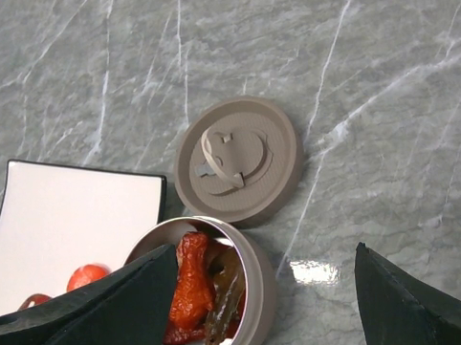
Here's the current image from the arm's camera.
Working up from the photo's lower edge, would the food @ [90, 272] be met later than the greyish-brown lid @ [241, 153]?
no
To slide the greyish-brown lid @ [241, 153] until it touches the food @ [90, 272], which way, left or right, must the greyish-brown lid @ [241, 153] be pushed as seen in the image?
left
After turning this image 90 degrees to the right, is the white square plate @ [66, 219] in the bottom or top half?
top
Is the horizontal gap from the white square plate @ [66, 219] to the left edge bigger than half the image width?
no
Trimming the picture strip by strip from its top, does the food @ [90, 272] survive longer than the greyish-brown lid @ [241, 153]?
yes
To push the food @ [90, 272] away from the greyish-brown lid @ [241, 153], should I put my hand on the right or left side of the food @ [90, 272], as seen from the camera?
right
